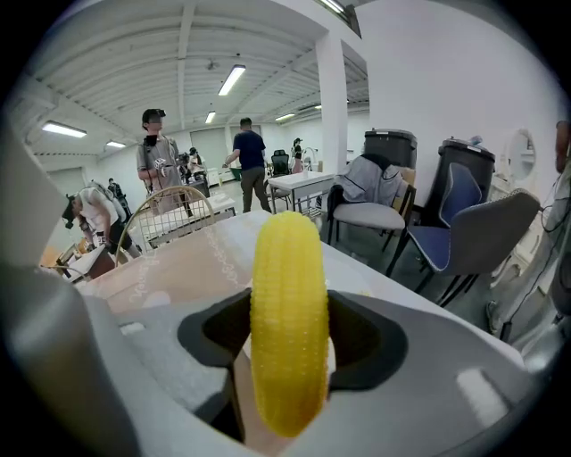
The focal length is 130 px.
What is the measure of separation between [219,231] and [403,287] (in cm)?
36.3

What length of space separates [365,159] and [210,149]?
20.312 ft

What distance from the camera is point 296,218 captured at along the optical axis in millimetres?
97

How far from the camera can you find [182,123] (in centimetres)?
327.6

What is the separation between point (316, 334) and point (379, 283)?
13.9 centimetres

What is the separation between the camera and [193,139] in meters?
4.287

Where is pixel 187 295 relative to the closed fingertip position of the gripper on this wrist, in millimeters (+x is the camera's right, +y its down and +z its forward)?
(-136, 49, 46)

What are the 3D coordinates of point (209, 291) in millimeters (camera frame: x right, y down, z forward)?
(-111, 94, 162)

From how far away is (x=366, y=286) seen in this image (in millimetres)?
147

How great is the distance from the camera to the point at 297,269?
0.078m

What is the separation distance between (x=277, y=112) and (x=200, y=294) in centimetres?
614.2

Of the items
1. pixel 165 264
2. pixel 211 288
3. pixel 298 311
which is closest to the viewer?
pixel 298 311

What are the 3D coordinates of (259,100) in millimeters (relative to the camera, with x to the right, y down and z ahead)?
(-923, -3929, 3327)

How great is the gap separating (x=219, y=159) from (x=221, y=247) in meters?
6.460

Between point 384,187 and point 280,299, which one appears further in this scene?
point 384,187

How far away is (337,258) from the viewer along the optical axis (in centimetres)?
19.9

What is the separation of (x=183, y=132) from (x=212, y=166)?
6.258 feet

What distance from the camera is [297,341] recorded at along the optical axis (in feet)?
0.197

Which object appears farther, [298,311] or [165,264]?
[165,264]

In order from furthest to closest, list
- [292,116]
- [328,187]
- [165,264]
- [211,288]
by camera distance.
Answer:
[292,116]
[328,187]
[165,264]
[211,288]

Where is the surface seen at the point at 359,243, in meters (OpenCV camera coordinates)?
(0.702, 0.186, 1.222)

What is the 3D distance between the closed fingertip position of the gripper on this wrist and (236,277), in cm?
10.7

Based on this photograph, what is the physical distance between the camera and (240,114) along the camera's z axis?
4.129 metres

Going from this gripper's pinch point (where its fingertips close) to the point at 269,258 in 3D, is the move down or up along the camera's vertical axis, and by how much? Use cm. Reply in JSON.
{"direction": "up", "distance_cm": 3.1}

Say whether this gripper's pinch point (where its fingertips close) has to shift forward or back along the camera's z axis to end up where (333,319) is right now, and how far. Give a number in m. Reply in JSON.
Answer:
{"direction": "back", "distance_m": 0.034}

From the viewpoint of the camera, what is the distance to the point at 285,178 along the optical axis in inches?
59.95

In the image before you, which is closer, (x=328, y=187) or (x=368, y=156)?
(x=368, y=156)
